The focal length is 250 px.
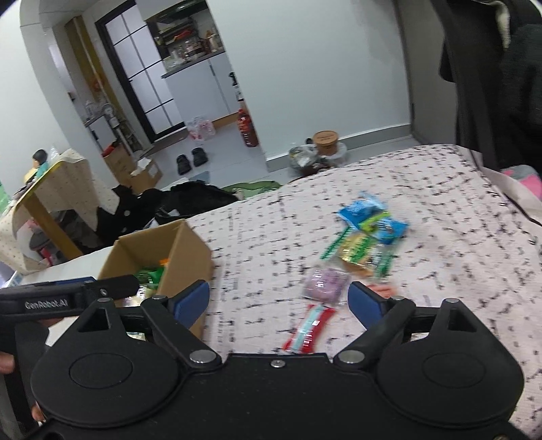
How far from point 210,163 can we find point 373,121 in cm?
118.6

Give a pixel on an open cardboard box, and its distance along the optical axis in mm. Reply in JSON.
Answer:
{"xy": [183, 250], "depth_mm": 316}

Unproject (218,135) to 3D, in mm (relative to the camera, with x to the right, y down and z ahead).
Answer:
(-561, -817, 2229)

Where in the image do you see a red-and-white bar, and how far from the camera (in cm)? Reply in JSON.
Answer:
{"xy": [310, 327], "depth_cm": 25.9}

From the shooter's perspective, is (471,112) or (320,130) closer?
(471,112)

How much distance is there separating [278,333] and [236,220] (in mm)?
237

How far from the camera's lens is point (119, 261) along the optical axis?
1.195 feet

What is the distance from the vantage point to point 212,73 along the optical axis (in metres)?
2.054

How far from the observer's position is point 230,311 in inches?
12.88

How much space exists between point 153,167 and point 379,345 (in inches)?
84.23

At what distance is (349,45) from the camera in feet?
3.351

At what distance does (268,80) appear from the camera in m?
1.156

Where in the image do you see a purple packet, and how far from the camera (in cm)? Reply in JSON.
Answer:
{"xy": [327, 283], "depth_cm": 28.8}

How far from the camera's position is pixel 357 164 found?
1.514 ft

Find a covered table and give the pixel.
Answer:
(51, 190)

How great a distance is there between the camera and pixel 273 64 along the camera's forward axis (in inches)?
43.08

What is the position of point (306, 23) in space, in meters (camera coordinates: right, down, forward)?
(0.139, -0.972, 0.943)

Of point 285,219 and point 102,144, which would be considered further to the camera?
point 102,144

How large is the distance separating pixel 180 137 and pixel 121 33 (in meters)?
1.632

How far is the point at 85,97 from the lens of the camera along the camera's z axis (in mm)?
2047

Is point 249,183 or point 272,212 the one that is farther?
point 249,183
